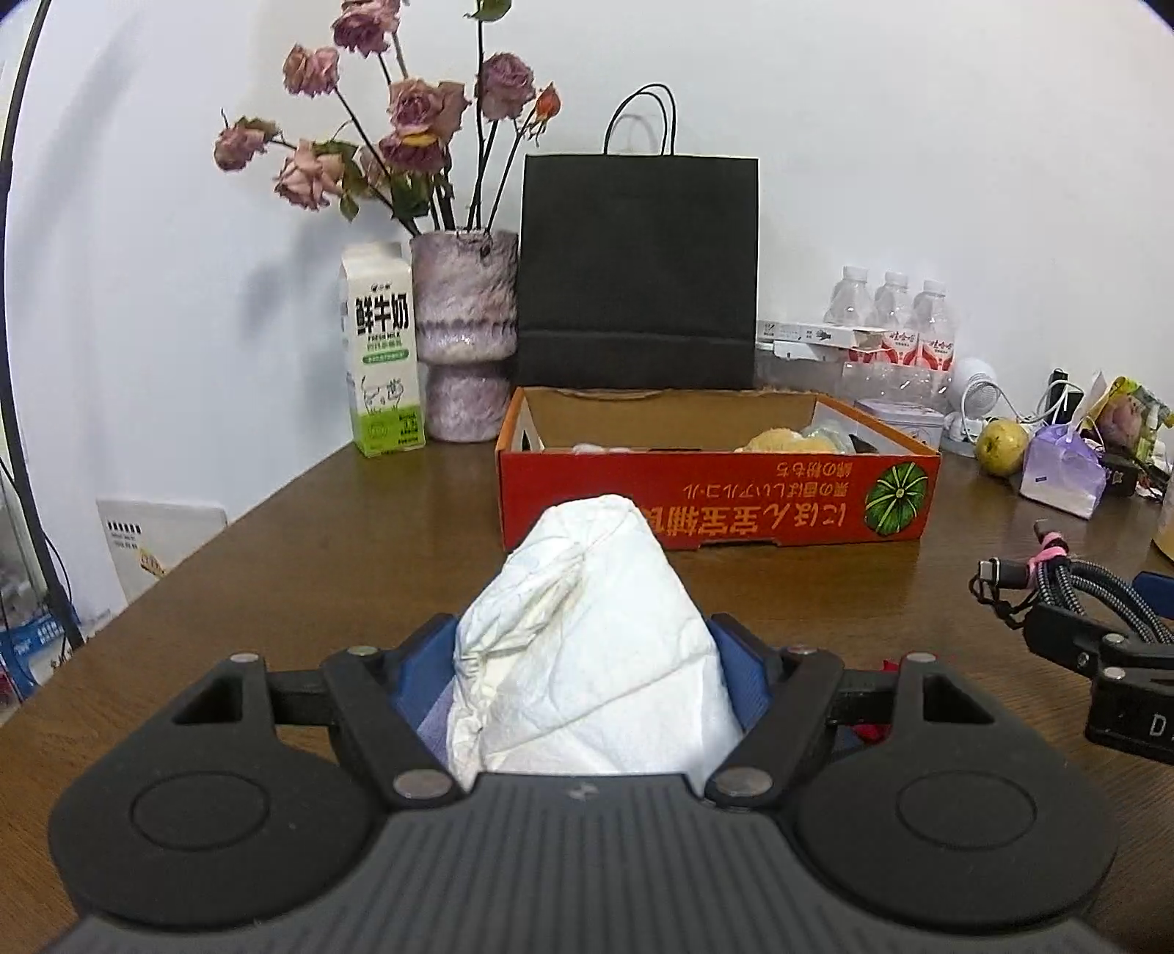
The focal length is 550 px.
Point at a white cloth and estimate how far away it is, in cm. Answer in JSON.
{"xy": [588, 667], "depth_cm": 12.5}
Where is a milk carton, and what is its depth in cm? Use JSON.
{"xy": [376, 276], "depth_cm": 51.0}
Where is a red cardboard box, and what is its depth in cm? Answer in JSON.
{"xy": [698, 492], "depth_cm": 34.5}
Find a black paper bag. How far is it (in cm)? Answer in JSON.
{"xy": [637, 269], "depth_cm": 53.5}
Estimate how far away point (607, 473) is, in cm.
33.7
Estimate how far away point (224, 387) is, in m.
0.728
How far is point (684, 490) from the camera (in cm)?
34.5
